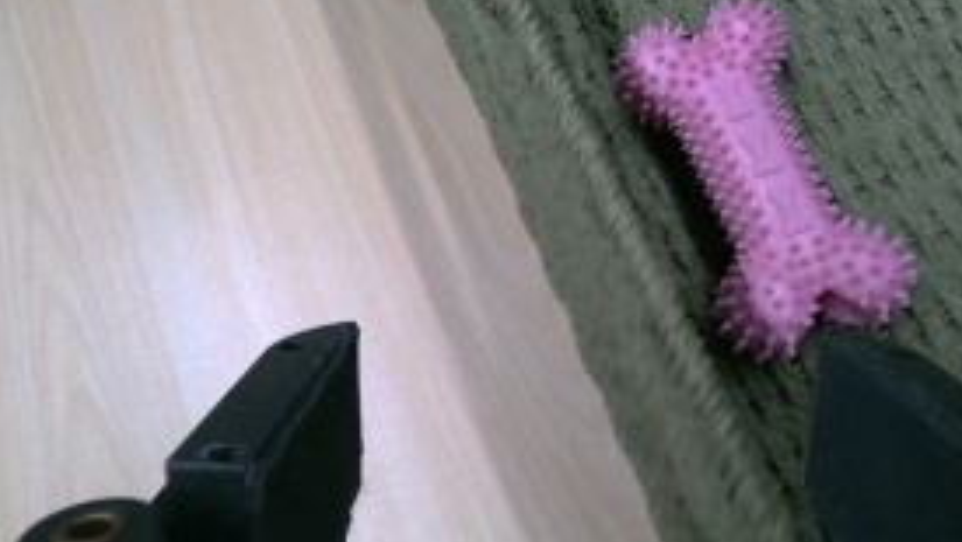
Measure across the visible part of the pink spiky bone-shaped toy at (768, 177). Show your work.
True span ≈ 10.0 cm
Endpoints: (705, 30), (827, 316)
Apparent span = √((827 − 705)² + (316 − 30)²) = 311 px
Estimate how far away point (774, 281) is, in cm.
22.0
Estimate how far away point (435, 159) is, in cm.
28.1
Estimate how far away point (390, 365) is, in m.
0.261
